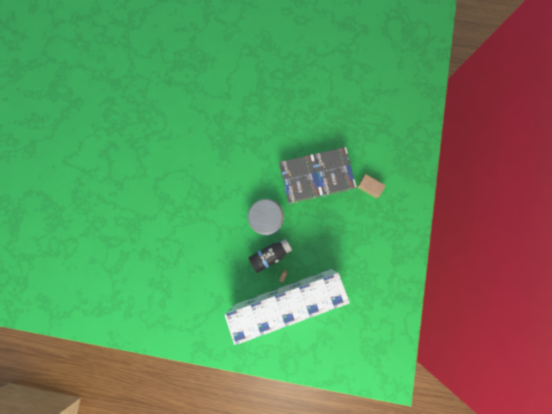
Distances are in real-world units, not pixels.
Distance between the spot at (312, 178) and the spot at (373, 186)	14.5 cm
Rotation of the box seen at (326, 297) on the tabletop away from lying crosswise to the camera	20°
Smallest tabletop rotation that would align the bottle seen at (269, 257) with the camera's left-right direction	30°
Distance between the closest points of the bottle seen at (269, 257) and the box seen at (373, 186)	21.7 cm
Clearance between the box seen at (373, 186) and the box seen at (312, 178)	1.0 cm
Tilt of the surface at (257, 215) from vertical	90°
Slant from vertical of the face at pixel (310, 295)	90°
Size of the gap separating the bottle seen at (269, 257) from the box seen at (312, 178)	8.5 cm
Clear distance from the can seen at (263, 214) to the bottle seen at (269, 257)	2.1 cm
